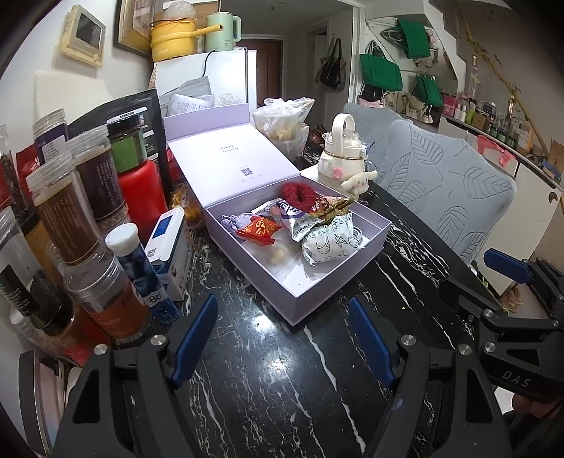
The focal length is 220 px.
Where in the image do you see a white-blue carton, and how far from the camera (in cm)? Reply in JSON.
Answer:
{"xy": [169, 243], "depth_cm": 24.3}

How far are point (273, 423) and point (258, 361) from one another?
7.4 cm

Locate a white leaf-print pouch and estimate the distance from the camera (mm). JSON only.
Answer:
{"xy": [328, 240], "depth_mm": 289}

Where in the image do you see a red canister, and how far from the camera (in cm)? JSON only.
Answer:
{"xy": [141, 190], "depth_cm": 25.6}

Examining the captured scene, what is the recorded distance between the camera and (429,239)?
381mm

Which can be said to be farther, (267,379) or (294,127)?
(294,127)

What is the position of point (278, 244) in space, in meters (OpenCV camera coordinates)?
(-0.003, 0.009, 0.314)

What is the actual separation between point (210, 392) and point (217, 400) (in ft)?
0.04

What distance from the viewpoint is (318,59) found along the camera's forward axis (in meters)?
2.10

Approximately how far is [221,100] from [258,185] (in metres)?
0.53

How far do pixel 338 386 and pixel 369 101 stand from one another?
82.81 inches

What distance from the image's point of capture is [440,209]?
0.46m

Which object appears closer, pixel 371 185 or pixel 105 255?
pixel 105 255

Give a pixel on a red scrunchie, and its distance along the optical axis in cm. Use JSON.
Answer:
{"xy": [300, 194], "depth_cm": 40.9}

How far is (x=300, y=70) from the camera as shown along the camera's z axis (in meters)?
2.58

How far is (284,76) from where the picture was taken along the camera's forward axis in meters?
3.01

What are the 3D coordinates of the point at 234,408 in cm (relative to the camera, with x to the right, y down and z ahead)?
(-4.7, 17.2, 16.6)

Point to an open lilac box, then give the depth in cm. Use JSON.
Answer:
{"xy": [342, 278], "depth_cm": 27.8}

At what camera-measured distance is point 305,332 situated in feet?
0.79

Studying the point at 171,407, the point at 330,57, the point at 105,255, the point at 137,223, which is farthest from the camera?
the point at 330,57

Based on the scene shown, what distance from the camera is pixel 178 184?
411 mm

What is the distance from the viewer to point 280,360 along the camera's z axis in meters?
0.21

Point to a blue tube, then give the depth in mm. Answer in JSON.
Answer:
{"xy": [138, 268], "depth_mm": 163}
